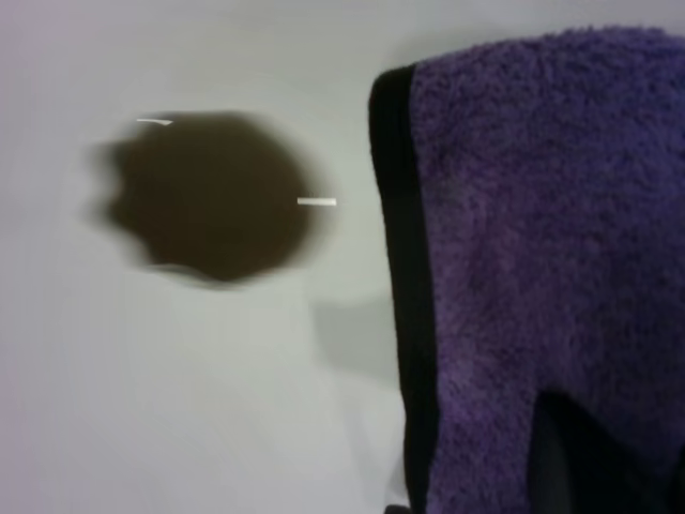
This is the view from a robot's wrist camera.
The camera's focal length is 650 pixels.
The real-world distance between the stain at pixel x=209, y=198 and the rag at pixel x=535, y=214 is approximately 131 millimetres.
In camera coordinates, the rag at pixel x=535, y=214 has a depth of 109 millimetres.
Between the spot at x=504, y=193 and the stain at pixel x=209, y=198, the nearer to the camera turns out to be the spot at x=504, y=193.
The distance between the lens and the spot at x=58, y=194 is 220 millimetres.
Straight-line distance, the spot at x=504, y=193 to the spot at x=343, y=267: 109 millimetres.
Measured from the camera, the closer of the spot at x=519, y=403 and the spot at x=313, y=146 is the spot at x=519, y=403.
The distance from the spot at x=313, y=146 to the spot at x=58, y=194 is 88 millimetres.
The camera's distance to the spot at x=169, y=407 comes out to 231 millimetres.
